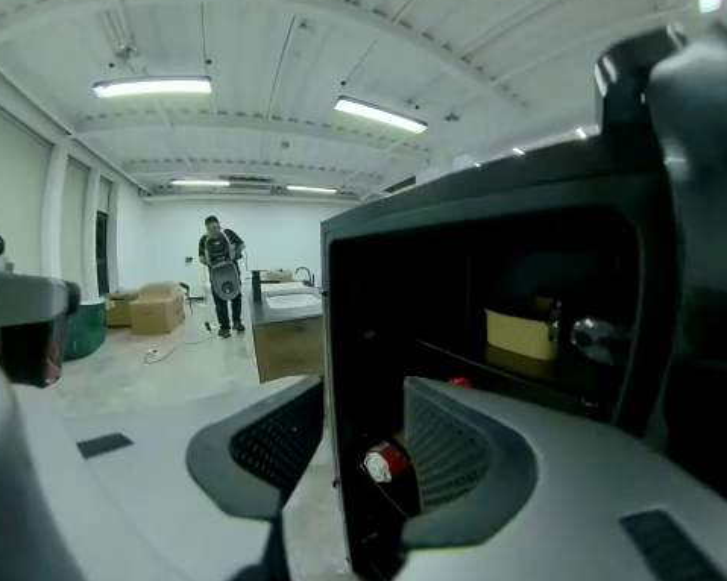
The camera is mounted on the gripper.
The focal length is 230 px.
> Tell me: the yellow box @ <524, 329> or the soda bottle @ <383, 461>, which is nearer the camera?
the yellow box
> Tell me the distance from the camera to point <287, 100>.
222.7 cm
> Depth of point <307, 105> from the viewer?
236.7 cm
